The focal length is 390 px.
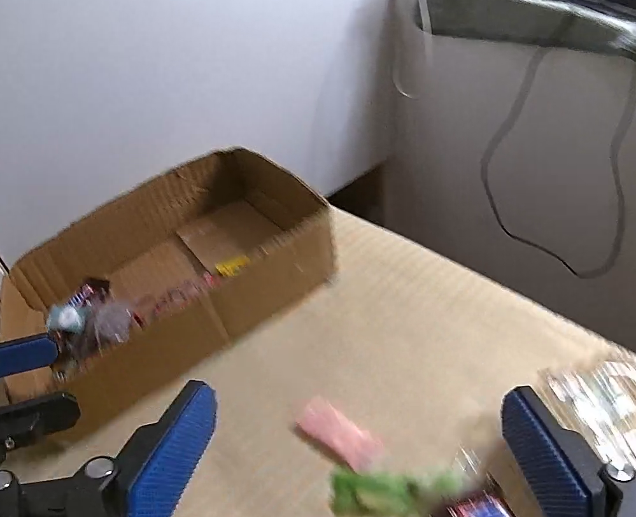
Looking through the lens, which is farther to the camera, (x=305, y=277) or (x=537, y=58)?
(x=537, y=58)

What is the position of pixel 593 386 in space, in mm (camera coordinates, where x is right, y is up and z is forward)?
(148, -68, 165)

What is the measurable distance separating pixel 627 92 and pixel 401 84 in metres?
0.35

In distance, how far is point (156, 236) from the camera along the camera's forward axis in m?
0.35

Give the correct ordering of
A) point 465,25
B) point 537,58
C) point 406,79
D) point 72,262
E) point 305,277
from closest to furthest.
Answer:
point 305,277 < point 72,262 < point 537,58 < point 465,25 < point 406,79

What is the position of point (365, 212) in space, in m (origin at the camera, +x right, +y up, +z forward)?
(0.096, 0.094, 0.788)

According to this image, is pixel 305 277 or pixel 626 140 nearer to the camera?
pixel 305 277

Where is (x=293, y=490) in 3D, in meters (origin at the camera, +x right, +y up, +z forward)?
(-0.016, -0.124, 0.185)

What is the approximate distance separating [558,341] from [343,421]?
154 millimetres

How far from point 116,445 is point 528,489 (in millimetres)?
251

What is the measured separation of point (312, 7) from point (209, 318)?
416 millimetres

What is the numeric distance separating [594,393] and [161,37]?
0.46 metres

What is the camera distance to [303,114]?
51.3 cm

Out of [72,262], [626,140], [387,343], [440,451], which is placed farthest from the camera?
[626,140]

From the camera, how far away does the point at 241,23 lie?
1.262ft

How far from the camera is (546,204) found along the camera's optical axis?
1.606ft

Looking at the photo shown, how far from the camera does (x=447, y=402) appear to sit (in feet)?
0.69

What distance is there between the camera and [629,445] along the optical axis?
13.3 cm

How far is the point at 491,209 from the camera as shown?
561 mm

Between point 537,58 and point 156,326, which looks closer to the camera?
point 156,326

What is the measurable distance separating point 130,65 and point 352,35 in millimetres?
318

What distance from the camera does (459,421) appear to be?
20.0cm

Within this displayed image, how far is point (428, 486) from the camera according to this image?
174 millimetres
